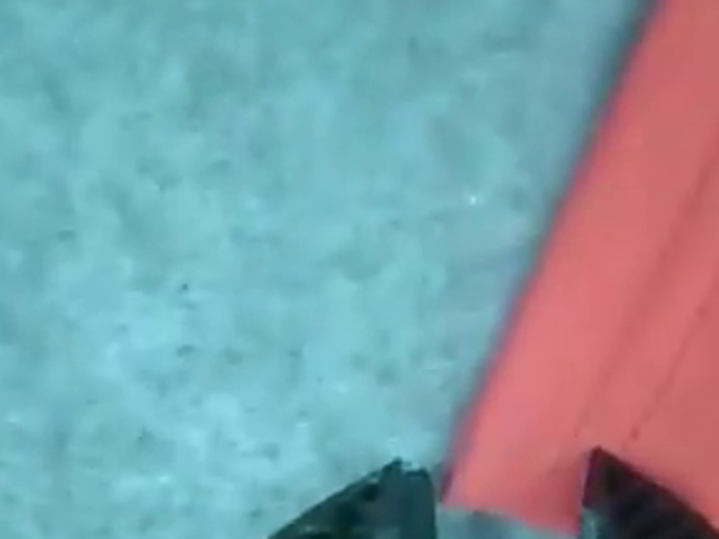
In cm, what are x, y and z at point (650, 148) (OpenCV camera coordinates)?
(2.7, -1.1, 10.4)

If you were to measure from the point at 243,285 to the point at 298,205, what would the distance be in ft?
0.035

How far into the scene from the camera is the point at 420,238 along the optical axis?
0.374 feet

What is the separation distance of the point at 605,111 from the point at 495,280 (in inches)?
0.80

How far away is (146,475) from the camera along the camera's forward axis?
12.8 cm

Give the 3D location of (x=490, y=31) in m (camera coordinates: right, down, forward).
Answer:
(0.012, -0.022, 0.106)

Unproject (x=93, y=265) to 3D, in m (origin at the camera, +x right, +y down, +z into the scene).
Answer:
(-0.026, 0.000, 0.118)

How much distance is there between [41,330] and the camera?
0.122 metres

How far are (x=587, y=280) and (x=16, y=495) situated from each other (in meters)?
0.068

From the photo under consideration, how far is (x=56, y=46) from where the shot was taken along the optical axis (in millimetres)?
110

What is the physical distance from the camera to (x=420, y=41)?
10.7 cm

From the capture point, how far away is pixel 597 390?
11.5cm

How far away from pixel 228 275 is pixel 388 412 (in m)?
0.022

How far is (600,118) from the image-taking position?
0.351ft

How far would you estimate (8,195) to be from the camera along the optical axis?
116mm

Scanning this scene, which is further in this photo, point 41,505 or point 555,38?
point 41,505

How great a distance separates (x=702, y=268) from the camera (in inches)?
4.26

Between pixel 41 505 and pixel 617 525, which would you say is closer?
pixel 617 525

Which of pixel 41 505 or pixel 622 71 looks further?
pixel 41 505
